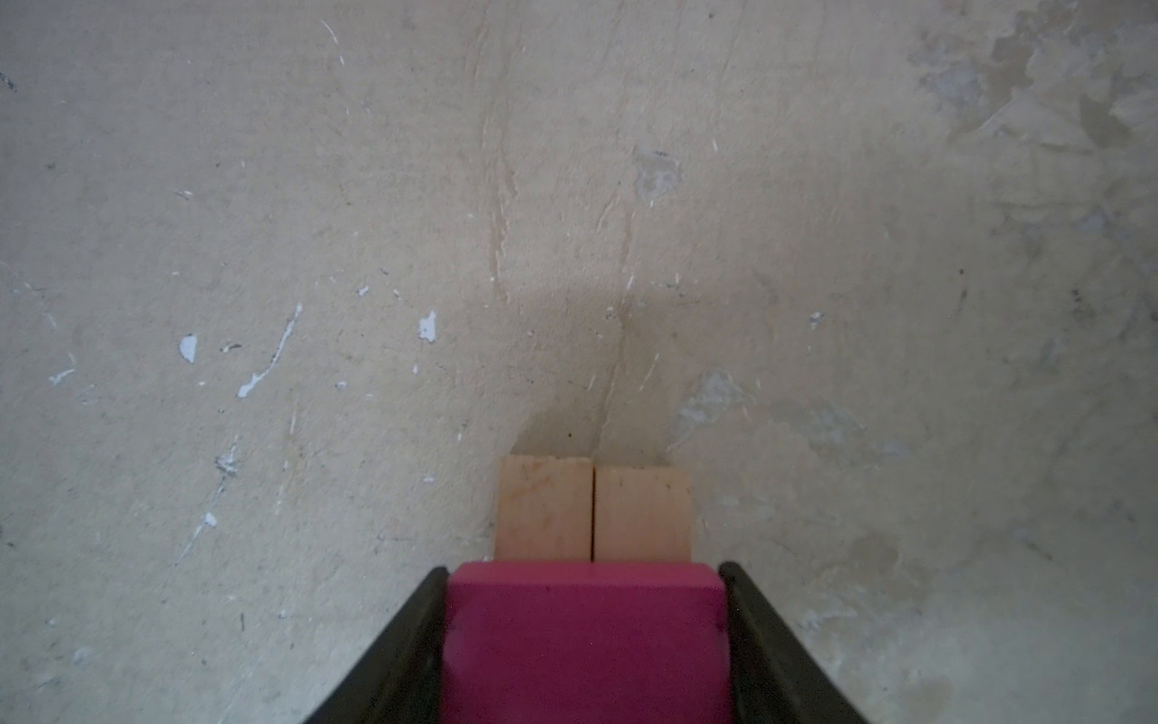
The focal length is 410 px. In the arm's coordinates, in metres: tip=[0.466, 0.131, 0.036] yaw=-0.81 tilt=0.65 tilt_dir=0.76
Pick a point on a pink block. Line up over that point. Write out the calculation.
Pink block: pixel (573, 642)
Going straight down, the gripper lands at: (573, 592)
Gap right in the image ≈ -0.001 m
Gap up in the image ≈ -0.001 m
Image right, in the arm's axes = (cos(yaw), sin(yaw)) = (cos(-0.81), sin(-0.81)) = (0.689, -0.724)
Image up, in the arm's axes = (-sin(yaw), cos(yaw)) = (0.724, 0.689)
Move = gap right × image right + gap up × image up = -0.001 × (0.689, -0.724) + (-0.001) × (0.724, 0.689) = (-0.001, 0.000) m
Target = tip + move = (0.466, 0.131) + (-0.001, 0.000) = (0.465, 0.131) m
Distance to move = √((-0.001)² + 0.000²) = 0.001 m
Lined up to begin with (within 0.02 m)? 0.001 < 0.02, so yes
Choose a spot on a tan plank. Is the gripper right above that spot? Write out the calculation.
Tan plank: pixel (544, 486)
Going straight down, the gripper lands at: (573, 592)
Gap right in the image ≈ -0.008 m
Gap up in the image ≈ 0.021 m
Image right, in the arm's axes = (cos(yaw), sin(yaw)) = (cos(-0.81), sin(-0.81)) = (0.689, -0.724)
Image up, in the arm's axes = (-sin(yaw), cos(yaw)) = (0.724, 0.689)
Move = gap right × image right + gap up × image up = -0.008 × (0.689, -0.724) + 0.021 × (0.724, 0.689) = (0.010, 0.020) m
Target = tip + move = (0.466, 0.131) + (0.010, 0.020) = (0.476, 0.151) m
Distance to move = √(0.010² + 0.020²) = 0.022 m
Lined up (within 0.02 m)? 0.022 ≥ 0.02, so no
